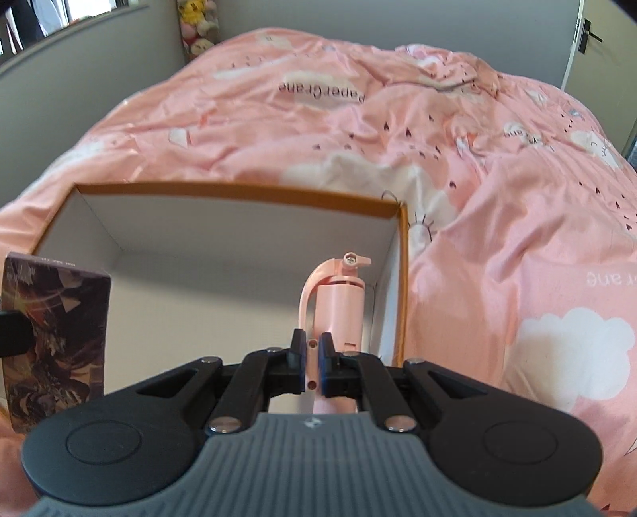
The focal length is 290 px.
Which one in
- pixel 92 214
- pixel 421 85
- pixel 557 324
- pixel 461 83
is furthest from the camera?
pixel 461 83

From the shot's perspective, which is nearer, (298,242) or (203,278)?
(298,242)

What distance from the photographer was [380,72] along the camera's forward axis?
548 millimetres

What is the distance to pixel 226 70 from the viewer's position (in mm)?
667

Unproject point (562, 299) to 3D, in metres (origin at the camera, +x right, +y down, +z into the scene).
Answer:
(0.247, 0.032, 0.218)

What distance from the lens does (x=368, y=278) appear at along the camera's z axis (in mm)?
260

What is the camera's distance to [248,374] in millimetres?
83

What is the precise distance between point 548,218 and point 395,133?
0.276 metres

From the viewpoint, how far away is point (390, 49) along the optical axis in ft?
4.784

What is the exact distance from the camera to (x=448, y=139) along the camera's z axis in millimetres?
437

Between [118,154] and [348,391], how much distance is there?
0.429 meters

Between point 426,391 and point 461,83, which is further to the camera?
point 461,83

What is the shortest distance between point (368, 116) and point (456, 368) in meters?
0.412

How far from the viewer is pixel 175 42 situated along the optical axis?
1484 mm

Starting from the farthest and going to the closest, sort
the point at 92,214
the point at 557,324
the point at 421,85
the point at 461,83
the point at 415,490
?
the point at 461,83 > the point at 421,85 > the point at 92,214 > the point at 557,324 > the point at 415,490

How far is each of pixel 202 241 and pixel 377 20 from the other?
1.887 m

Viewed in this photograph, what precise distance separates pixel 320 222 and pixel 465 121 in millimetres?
476

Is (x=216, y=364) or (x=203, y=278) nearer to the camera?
(x=216, y=364)

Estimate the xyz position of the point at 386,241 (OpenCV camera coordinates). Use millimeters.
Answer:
(54, -19, 216)

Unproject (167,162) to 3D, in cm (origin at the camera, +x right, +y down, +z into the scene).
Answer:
(-21.2, -15.2, 37.6)

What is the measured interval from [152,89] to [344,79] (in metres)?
0.516

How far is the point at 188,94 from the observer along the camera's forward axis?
57.4cm

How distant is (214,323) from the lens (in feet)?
0.869
